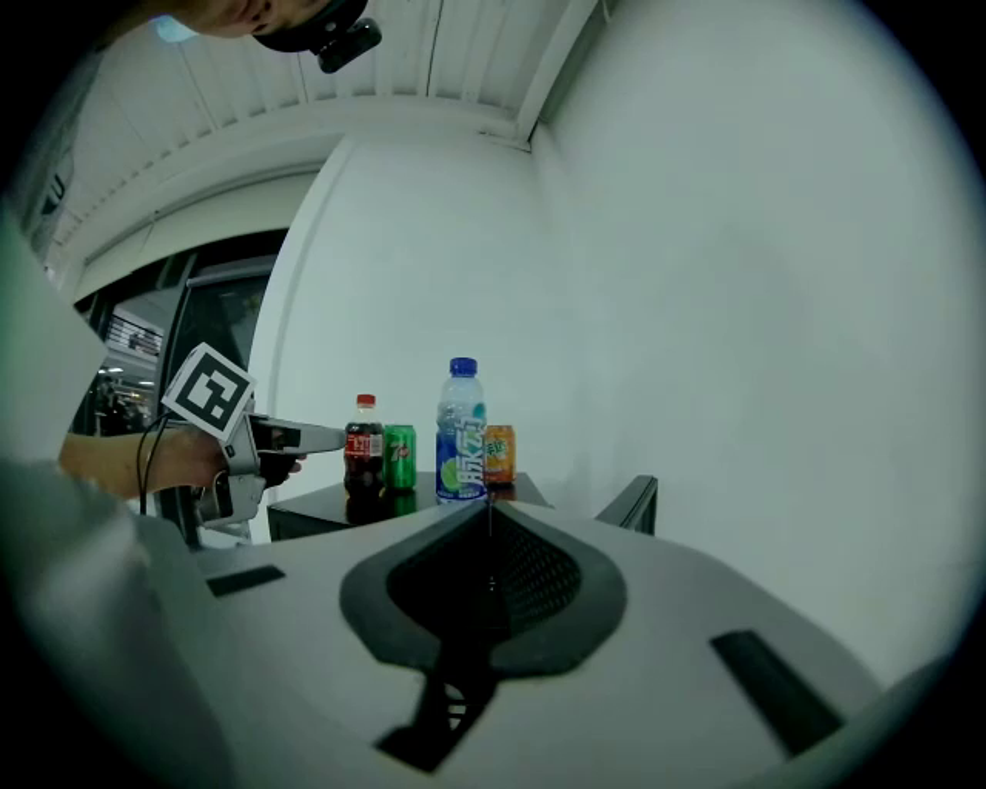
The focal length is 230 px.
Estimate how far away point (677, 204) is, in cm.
38.5
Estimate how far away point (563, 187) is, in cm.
77.9
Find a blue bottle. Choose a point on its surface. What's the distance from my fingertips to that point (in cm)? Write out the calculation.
Where the fingertips would meet: pixel (478, 496), depth ≈ 10.7 cm
Blue bottle: pixel (461, 436), depth ≈ 29.0 cm
Ahead = object depth − fingertip depth = 29.0 − 10.7 = 18.3 cm
Right of the fingertips ≈ -3.3 cm
Down from the fingertips ≈ 1.0 cm
Straight-line distance = √(ahead² + right² + down²) = √(18.3² + (-3.3)² + 1.0²) = 18.6 cm
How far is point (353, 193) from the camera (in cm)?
70.3
